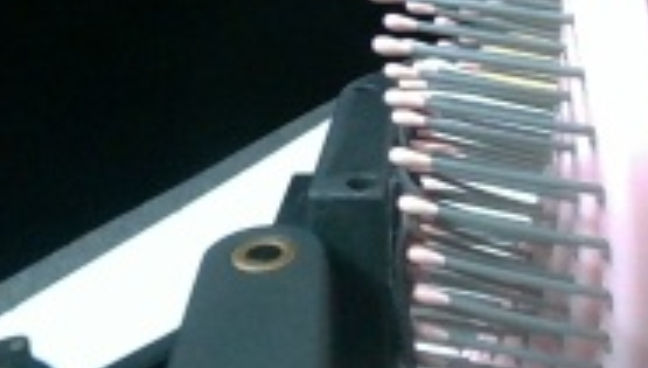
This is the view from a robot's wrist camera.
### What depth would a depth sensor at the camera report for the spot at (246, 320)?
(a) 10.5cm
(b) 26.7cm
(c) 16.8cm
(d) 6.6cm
(d)

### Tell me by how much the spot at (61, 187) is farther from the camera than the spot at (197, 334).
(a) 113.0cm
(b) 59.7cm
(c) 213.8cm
(a)

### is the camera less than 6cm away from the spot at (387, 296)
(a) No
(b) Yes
(a)

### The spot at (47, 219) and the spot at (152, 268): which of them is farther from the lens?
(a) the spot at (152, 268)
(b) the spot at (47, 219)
(b)

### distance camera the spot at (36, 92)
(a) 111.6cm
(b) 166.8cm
(a)

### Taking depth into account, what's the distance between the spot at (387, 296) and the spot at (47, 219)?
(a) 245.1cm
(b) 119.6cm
(b)

